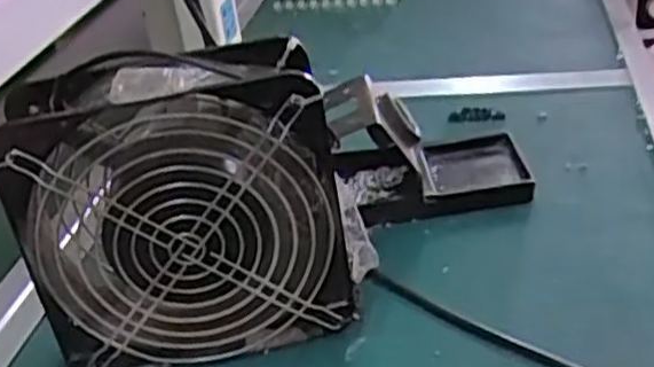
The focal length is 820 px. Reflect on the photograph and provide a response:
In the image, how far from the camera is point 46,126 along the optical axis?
1.161ft

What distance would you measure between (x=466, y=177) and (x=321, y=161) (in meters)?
0.191

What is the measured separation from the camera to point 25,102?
40.1 cm

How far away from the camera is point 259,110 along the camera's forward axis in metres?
0.362

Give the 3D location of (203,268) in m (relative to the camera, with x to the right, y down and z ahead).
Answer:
(-0.059, 0.041, 0.392)

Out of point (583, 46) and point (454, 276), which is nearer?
point (454, 276)

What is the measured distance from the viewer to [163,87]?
355 mm

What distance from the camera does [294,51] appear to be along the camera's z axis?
39.6 centimetres

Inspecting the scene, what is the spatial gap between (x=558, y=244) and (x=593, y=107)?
0.179m

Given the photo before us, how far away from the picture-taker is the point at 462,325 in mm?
420

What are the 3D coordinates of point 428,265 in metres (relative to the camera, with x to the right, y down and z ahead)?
(0.059, 0.047, 0.469)

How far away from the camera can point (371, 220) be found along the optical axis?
1.673 ft

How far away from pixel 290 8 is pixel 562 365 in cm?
58.5

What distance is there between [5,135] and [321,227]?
0.148 m

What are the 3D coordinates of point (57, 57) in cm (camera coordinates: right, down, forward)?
(-24.2, -11.3, 73.7)

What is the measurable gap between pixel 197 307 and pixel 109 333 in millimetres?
46

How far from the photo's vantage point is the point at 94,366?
16.34 inches

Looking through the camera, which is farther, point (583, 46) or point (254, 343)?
point (583, 46)

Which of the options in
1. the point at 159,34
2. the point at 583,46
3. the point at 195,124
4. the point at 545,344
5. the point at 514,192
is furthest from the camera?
the point at 583,46

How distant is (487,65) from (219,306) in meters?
0.508

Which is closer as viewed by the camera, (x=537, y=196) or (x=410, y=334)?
(x=410, y=334)

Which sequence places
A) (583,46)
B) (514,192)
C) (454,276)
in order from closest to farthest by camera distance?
(454,276) < (514,192) < (583,46)

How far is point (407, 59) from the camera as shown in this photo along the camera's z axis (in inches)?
34.37
